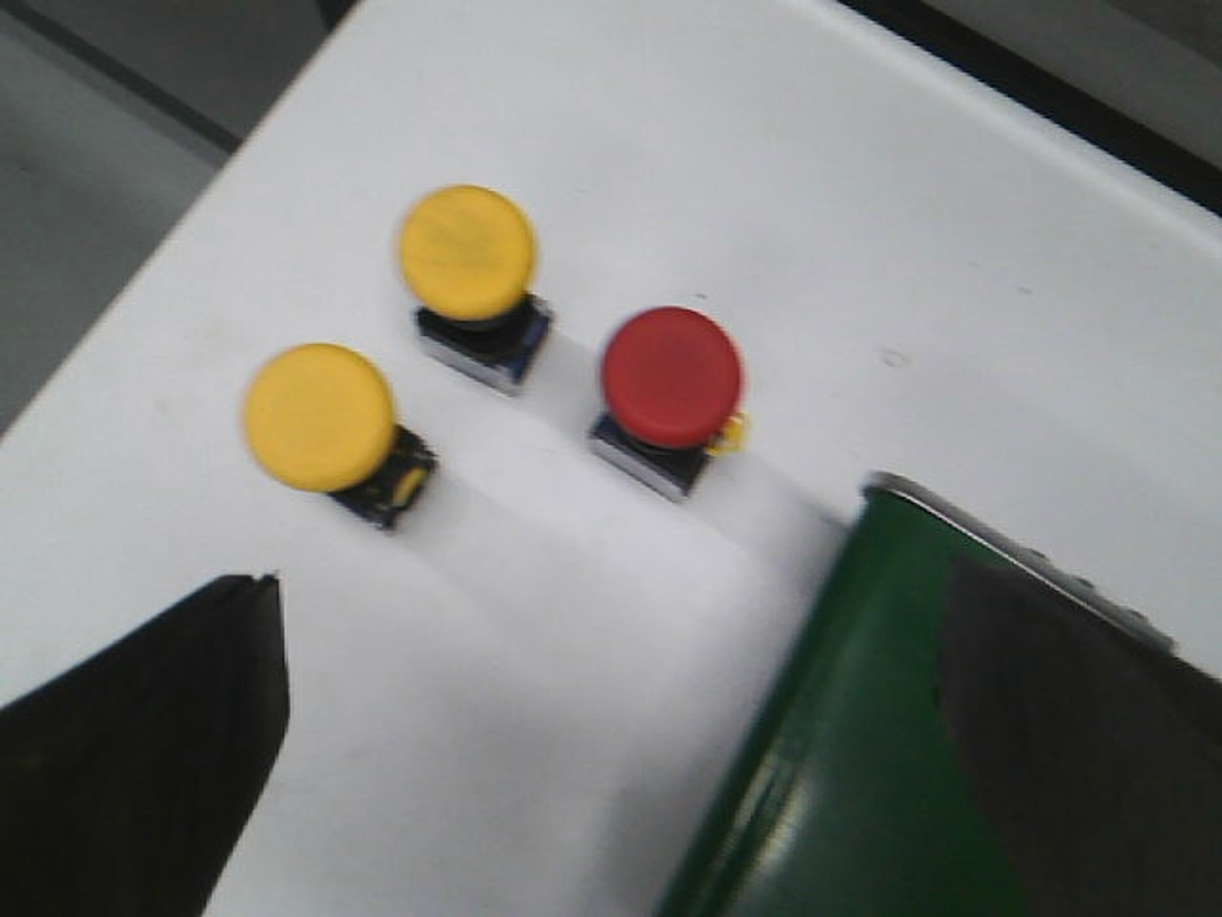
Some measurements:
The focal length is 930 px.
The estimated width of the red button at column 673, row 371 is 36mm.
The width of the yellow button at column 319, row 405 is 36mm.
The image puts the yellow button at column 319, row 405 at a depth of 237mm.
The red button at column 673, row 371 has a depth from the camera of 244mm.
